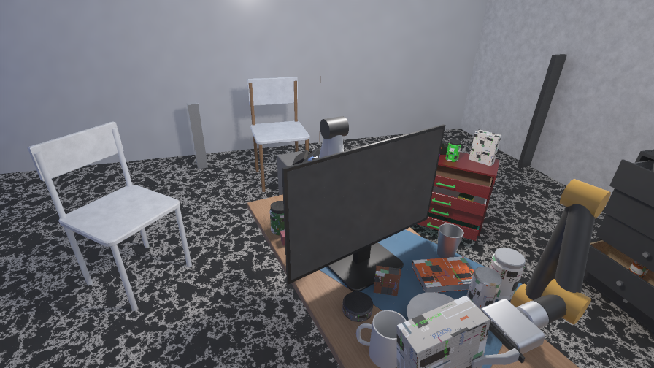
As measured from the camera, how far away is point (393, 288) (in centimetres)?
104.0

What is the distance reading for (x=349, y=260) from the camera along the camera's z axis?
1.172 meters

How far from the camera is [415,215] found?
1.223 meters

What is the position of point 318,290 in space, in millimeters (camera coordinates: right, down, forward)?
(-25, 321, 1067)

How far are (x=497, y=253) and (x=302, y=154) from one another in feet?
2.954

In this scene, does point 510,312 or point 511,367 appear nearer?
point 510,312

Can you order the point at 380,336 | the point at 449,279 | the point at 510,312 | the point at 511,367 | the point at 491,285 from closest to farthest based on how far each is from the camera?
1. the point at 510,312
2. the point at 380,336
3. the point at 511,367
4. the point at 491,285
5. the point at 449,279

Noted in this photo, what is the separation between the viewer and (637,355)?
66.80 inches

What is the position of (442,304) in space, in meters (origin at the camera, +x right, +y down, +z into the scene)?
(0.333, 0.346, 1.017)

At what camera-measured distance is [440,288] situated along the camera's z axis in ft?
3.486

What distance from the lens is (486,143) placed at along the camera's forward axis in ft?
7.752

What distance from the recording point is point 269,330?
1775 mm

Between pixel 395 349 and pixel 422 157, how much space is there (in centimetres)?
56.6

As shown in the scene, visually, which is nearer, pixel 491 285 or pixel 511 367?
pixel 511 367

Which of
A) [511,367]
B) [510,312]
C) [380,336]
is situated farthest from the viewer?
[511,367]

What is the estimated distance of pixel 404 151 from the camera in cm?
104.0

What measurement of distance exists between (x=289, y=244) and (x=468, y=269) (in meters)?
0.599

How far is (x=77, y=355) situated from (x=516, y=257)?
1901mm

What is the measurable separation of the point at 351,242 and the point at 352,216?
0.094 metres

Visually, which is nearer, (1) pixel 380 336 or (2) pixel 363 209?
(1) pixel 380 336

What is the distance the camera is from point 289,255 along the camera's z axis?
0.936m

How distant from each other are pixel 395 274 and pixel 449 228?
0.319 metres

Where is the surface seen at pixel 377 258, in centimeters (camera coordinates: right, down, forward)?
(17.0, 25.1, 118.1)
